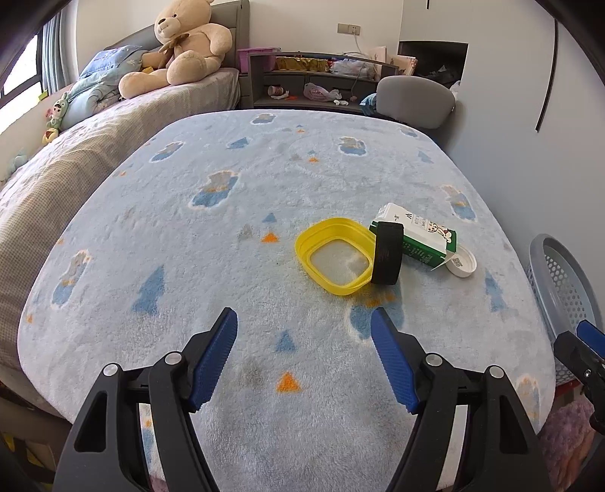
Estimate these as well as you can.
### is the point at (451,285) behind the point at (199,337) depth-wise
Yes.

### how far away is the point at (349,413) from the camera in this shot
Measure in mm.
It's about 125 mm away.

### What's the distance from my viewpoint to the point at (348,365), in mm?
147 mm from the camera.

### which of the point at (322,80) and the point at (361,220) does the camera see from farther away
The point at (322,80).

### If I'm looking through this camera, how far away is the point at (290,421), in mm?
Around 121 mm.

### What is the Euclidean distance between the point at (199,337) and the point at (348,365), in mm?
Best guess: 104 mm.

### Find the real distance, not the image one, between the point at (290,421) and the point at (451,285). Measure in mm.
Around 185 mm.

